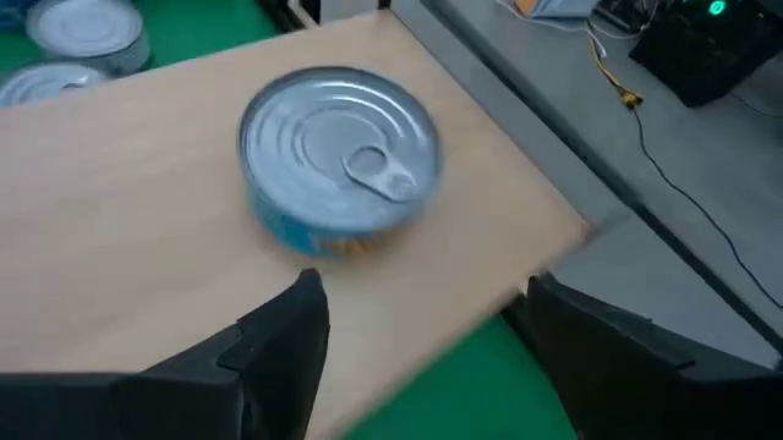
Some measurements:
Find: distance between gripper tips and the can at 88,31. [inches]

15.8 in

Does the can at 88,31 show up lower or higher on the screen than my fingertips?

higher

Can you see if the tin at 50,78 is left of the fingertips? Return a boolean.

true

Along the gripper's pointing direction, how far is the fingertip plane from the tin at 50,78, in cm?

23.1 cm

